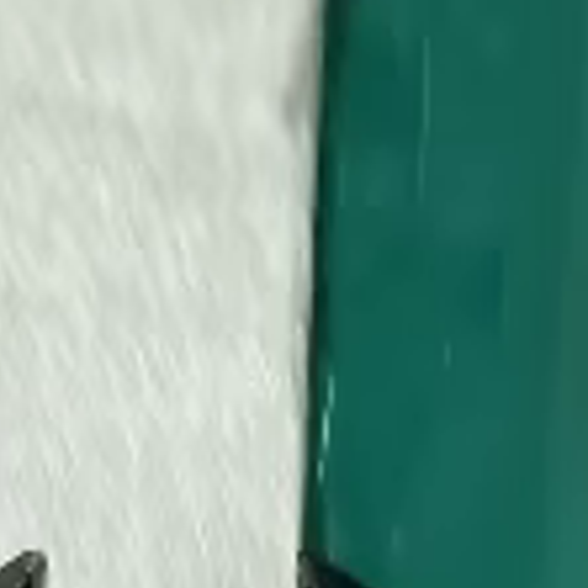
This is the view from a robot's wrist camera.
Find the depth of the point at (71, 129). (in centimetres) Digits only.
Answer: 30.9
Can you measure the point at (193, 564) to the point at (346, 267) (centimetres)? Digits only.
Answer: 8.9
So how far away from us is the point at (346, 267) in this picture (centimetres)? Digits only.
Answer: 31.4
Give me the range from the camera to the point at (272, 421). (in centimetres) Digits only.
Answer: 31.9
